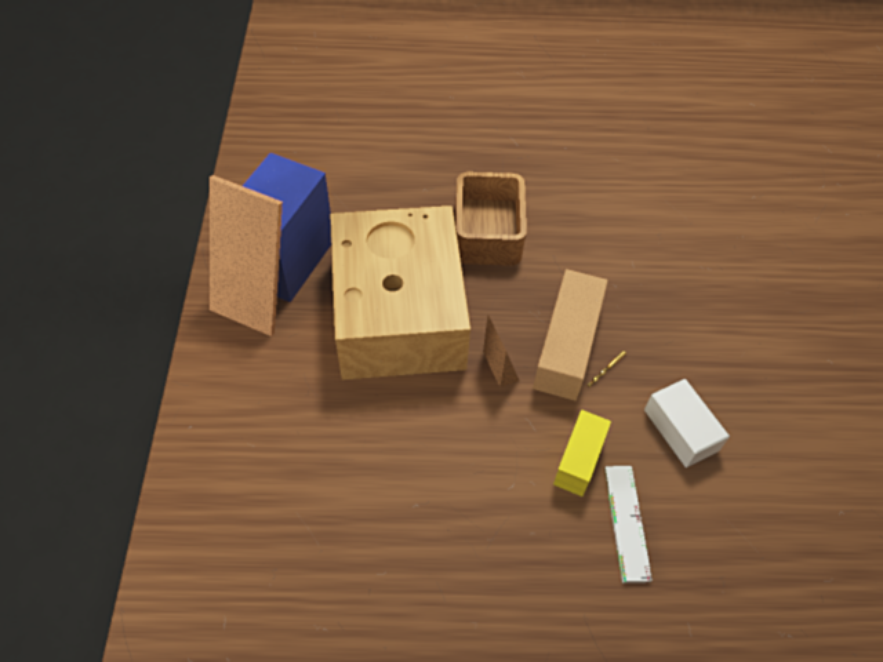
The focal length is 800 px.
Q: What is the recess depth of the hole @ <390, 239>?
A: about 7 millimeters
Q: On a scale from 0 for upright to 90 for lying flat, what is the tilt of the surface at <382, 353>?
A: about 0 deg
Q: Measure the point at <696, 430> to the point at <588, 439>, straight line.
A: about 99 millimeters
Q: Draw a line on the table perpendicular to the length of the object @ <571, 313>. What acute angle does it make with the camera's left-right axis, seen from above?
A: about 15 deg
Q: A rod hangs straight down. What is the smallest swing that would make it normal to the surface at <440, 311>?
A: about 0 deg
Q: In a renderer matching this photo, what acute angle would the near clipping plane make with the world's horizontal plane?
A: about 33 deg
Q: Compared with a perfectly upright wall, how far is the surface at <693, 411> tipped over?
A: about 90 deg
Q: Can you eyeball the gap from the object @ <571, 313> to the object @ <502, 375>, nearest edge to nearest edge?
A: about 14 millimeters
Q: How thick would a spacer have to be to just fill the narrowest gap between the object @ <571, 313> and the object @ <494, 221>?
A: about 58 millimeters
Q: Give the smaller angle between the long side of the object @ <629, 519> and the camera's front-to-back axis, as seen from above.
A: about 4 deg
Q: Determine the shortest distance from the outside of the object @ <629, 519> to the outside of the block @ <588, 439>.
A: about 10 millimeters
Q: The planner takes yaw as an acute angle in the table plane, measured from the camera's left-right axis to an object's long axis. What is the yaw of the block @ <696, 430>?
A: about 63 deg
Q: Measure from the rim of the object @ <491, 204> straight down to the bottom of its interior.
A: about 38 millimeters
